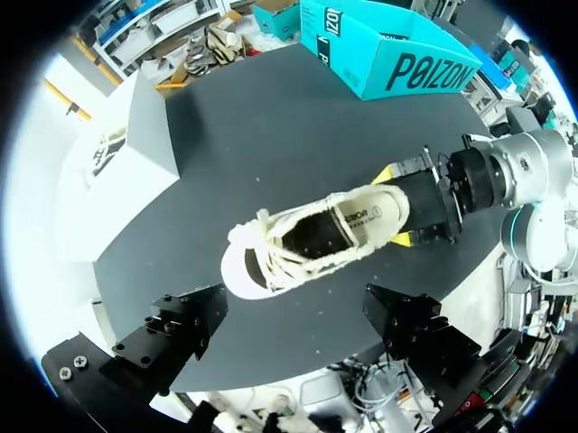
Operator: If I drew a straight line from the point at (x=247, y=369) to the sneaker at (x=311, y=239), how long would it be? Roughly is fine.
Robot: About 25 centimeters.
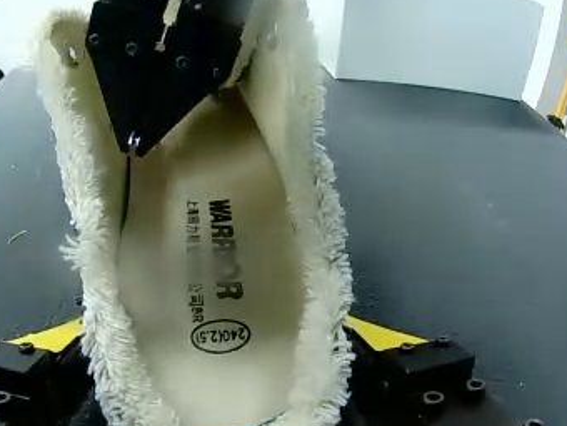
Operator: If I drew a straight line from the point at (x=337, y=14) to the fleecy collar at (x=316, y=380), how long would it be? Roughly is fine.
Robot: About 32 centimeters.
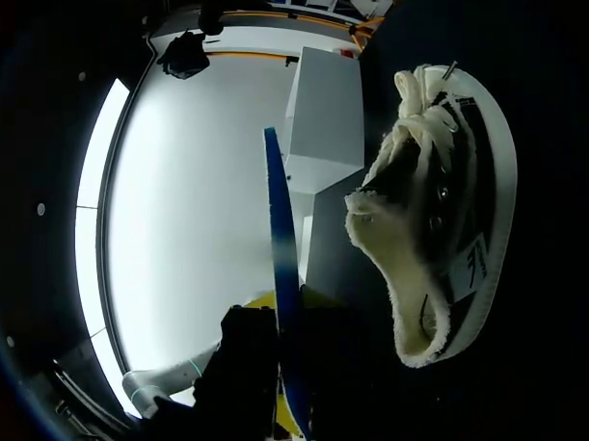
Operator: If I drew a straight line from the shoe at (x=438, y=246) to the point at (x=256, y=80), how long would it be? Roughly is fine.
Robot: About 188 centimeters.
